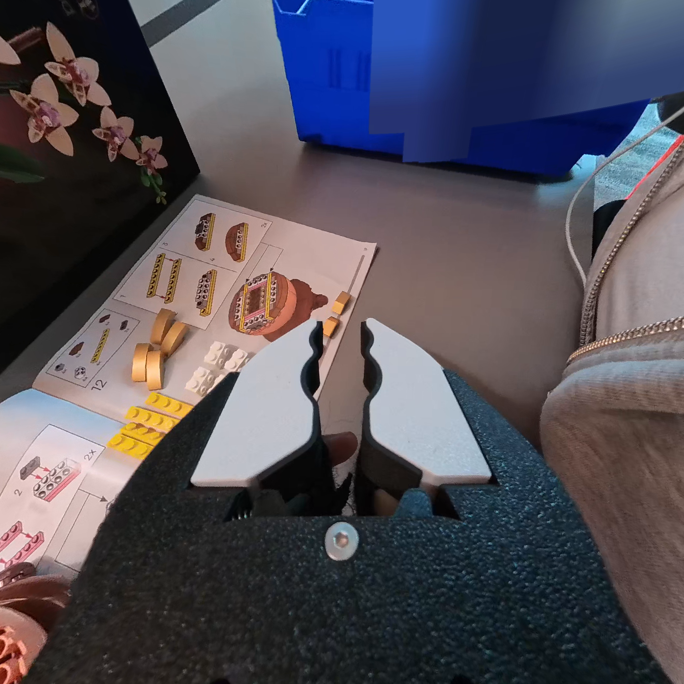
### Depth of the open white instruction booklet @ [237, 281] from the viewer, in mm? No need to be exact. Leave out the unit.
228

### Distance of the black cardboard box @ [66, 122] from camera < 88 mm? Yes or no?
no

### Would the blue plastic bin @ [326, 81] be farther from the viewpoint than the surface at [146, 11]? Yes or no?
no

### Is the grey table @ [462, 259] nearer the camera than the surface at [626, 380], or is it the reverse?
surface at [626, 380]

